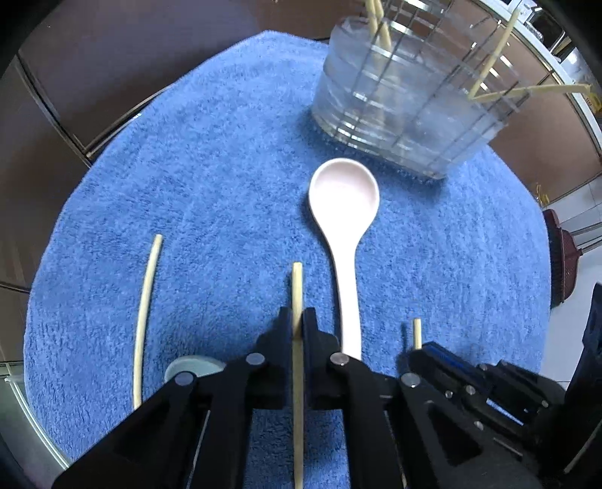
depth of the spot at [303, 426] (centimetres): 11.1
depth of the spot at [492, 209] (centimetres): 18.8
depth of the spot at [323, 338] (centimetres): 9.6
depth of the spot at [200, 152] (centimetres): 14.6
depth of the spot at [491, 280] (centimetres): 16.3
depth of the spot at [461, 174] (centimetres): 19.0
